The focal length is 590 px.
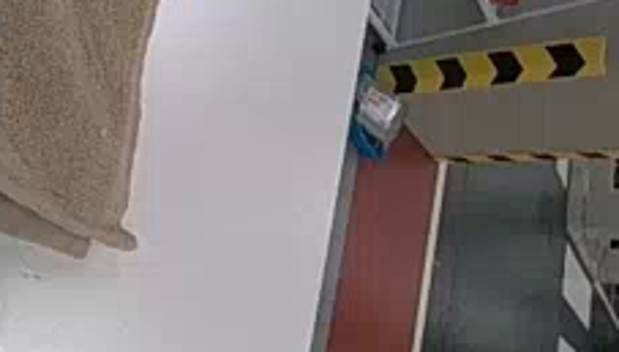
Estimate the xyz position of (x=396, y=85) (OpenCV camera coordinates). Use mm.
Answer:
(334, -354, 2452)

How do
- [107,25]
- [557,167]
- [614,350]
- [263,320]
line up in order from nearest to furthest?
[107,25]
[263,320]
[557,167]
[614,350]

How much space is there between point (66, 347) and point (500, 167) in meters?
4.335

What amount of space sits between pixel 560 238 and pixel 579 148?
3859mm

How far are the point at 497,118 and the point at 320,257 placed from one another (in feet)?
7.235

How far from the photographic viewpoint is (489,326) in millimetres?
4171

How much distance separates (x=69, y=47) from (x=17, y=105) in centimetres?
3.9

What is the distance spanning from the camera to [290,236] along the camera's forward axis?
46.5 centimetres

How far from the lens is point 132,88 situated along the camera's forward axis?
0.307m

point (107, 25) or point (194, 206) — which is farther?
point (194, 206)

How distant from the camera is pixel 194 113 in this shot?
37.4cm

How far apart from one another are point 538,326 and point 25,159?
18.908 ft

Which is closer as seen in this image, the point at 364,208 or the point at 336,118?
the point at 336,118

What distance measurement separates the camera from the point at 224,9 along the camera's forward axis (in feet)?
1.326

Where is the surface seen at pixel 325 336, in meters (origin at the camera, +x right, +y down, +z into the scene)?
(0.057, 0.621, 2.283)

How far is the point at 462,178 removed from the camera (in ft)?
12.058

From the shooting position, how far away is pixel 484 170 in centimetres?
403.2

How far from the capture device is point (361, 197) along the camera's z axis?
99.12 inches

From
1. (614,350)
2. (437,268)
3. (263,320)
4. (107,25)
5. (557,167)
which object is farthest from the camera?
(614,350)

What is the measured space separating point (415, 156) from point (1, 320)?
2.862 m

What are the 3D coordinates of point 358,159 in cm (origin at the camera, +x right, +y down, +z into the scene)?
(18.8, -6.3, 247.2)

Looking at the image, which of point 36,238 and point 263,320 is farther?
point 263,320

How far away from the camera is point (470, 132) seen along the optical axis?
8.867 feet
